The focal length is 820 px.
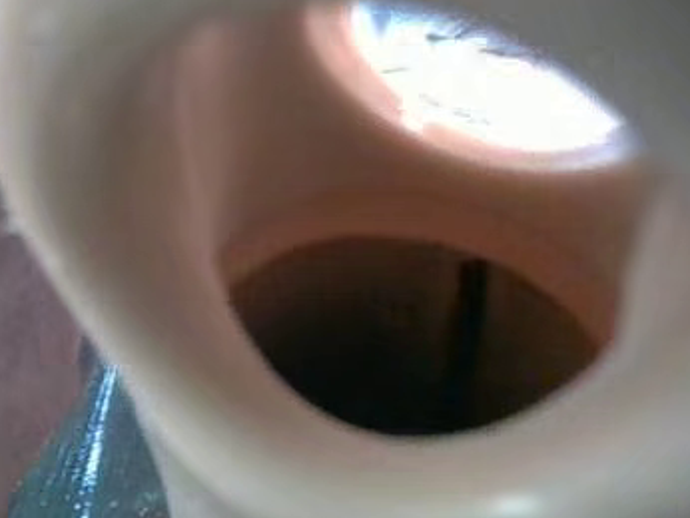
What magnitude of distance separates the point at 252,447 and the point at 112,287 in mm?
13

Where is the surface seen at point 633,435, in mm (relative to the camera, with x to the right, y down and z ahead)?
(16, 10, 49)

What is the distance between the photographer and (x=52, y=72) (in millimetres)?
45

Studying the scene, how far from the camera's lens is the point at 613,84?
0.053 meters

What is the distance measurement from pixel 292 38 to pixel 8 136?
2.2 cm

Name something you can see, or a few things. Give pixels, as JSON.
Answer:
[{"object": "handle", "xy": [411, 269]}]

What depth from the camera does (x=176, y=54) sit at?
49 millimetres

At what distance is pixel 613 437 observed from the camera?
0.048 m

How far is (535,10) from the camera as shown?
52 mm

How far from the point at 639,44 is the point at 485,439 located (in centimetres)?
2.6

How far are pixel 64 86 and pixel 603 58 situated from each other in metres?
0.033

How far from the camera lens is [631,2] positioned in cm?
5.1

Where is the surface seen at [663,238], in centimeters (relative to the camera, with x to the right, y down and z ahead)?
(2.0, -0.1, 5.5)

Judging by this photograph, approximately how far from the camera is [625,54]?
52mm

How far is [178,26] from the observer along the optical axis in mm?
48
